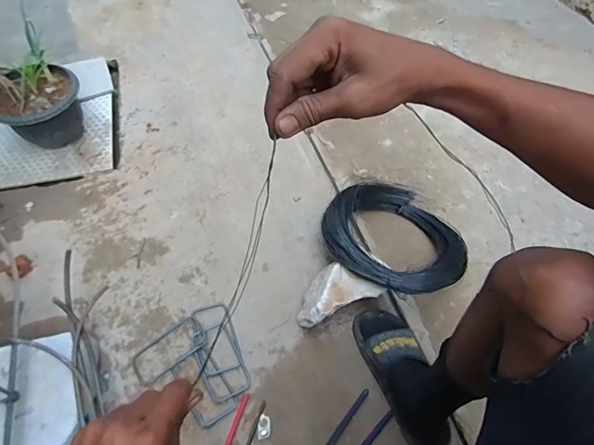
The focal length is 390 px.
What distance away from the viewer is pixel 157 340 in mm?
770

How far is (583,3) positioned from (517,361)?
1.62 metres

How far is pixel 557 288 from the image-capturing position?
321 millimetres

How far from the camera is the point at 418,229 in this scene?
0.91 meters

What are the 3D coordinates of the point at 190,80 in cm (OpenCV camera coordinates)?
(-33.7, -45.3, 124.5)

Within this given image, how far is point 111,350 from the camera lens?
755 mm

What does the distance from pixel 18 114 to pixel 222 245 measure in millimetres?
606

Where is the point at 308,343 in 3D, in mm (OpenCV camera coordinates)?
(24, 243, 765)

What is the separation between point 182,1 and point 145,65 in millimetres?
413

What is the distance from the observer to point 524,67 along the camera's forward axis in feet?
4.16

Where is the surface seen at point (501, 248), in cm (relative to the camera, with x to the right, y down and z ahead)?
(47.1, 6.2, 88.1)

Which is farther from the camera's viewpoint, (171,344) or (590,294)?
(171,344)

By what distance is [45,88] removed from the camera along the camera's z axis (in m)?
0.99

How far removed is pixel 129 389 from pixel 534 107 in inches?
29.79

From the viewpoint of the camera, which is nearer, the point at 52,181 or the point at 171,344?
the point at 171,344

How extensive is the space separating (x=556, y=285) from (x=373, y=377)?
0.47 metres

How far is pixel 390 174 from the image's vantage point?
1009 millimetres

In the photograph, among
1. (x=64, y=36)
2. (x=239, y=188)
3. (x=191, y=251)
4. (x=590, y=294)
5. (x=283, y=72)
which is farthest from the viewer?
(x=64, y=36)

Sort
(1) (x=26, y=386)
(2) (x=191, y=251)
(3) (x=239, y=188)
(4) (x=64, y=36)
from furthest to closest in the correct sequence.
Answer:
(4) (x=64, y=36), (3) (x=239, y=188), (2) (x=191, y=251), (1) (x=26, y=386)

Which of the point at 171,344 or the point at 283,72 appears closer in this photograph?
the point at 283,72

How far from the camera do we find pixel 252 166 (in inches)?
40.96

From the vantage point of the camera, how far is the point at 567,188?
33.2cm

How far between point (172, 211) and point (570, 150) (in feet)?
2.75
